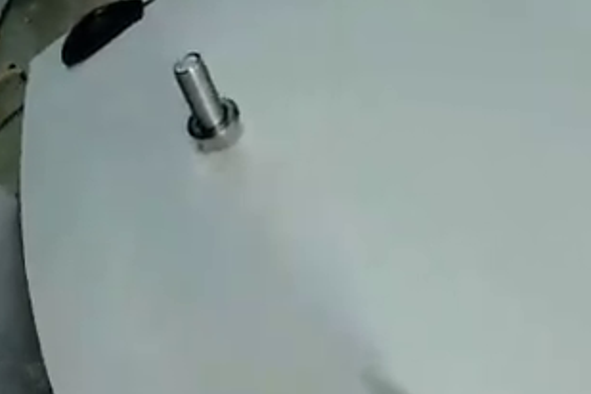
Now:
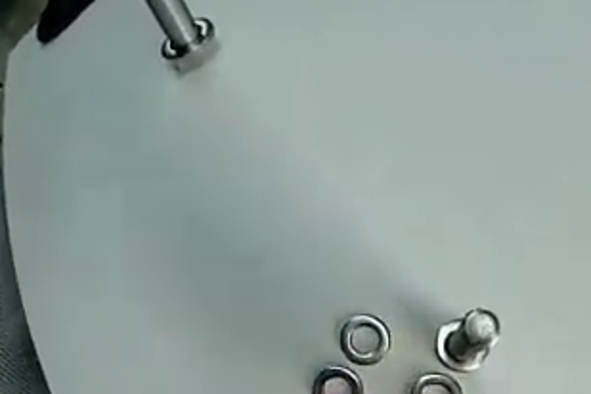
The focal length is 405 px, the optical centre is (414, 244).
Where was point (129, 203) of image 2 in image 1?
[150, 270]
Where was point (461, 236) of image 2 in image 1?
[437, 350]
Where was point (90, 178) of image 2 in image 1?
[113, 234]
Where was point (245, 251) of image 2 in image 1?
[257, 338]
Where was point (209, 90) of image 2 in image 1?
[229, 166]
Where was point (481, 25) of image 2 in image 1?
[480, 147]
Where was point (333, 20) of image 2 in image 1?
[348, 121]
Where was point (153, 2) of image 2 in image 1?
[185, 84]
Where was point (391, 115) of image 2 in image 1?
[390, 233]
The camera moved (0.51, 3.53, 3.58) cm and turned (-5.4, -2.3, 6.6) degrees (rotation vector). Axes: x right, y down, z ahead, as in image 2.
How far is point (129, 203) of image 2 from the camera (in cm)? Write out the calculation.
In image 1: (150, 270)
Lens distortion: too large to triangulate
Depth by eye ≈ 17.5 cm
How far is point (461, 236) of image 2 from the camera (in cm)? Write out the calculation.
In image 1: (437, 350)
Lens distortion: small
Corrected for the turn = (437, 350) rotated by (5.4, 2.3, -6.6) degrees = (462, 306)
Disparity in y = 306 − 236 = 70 px
Pixels from centre = 306 − 244 = 62 px
Depth = (focal length × move down − pixels from centre × move ahead) ÷ disparity = (405 × 3.53 − 62 × 3.58) ÷ 70 = (1429.65 − 221.96) ÷ 70 = 1207.69 ÷ 70 = 17.3 cm
